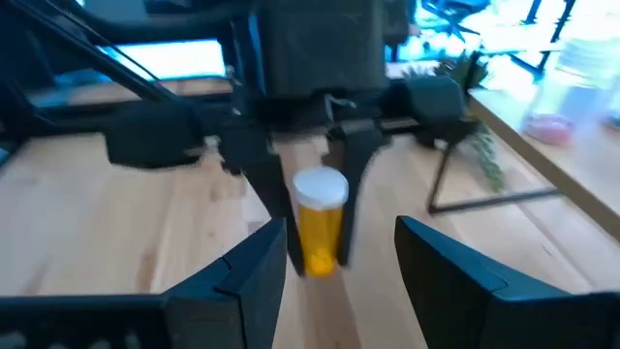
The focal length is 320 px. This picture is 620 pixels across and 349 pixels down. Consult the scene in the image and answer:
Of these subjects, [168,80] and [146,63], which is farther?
[146,63]

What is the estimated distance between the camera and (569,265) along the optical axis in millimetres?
301

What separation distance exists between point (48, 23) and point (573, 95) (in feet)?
1.746

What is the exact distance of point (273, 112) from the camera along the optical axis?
0.163 meters

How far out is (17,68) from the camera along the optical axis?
1.427 ft

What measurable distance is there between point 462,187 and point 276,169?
297 millimetres

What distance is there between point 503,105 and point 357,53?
0.564 ft

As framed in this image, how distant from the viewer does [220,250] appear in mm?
314

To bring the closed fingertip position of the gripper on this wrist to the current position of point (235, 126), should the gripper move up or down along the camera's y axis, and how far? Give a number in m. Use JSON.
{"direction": "up", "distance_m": 0.042}

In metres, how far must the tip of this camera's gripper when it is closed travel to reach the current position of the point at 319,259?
0.077

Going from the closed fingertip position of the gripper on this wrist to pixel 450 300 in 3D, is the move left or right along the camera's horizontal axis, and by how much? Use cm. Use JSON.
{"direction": "right", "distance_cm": 2.0}

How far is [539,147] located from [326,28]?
165 millimetres

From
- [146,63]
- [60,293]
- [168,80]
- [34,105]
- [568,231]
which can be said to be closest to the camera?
[60,293]

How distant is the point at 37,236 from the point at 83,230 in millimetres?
45

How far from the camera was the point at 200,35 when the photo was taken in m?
0.762

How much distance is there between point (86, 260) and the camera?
0.303 m

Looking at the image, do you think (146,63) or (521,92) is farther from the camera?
(146,63)

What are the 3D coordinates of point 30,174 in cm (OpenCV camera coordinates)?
(-36.8, 0.0, 39.9)

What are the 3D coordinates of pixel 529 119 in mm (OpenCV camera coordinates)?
(145, -37, 211)

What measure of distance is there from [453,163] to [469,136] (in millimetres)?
57

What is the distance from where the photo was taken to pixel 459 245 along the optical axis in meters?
0.081

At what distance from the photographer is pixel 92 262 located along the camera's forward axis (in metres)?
0.301

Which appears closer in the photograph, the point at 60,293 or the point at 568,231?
the point at 60,293

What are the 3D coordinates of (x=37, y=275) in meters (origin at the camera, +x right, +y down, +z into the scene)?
(-0.261, 0.094, 0.290)

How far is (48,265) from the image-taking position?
0.299 m

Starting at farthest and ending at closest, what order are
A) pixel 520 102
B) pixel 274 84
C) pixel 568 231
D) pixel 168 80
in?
pixel 168 80
pixel 568 231
pixel 520 102
pixel 274 84

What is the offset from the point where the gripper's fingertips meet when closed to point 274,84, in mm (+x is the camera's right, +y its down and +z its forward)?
(-27, -55, 17)
